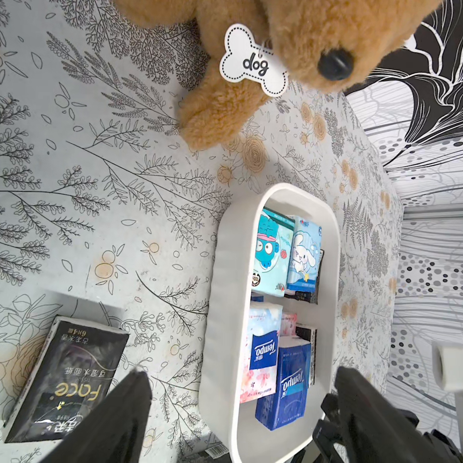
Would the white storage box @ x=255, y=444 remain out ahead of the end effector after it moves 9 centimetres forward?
no

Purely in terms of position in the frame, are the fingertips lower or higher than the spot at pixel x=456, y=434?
higher

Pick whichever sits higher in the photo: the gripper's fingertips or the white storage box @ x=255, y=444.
the gripper's fingertips

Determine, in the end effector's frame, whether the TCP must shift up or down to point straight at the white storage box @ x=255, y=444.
down

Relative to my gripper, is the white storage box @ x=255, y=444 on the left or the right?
right

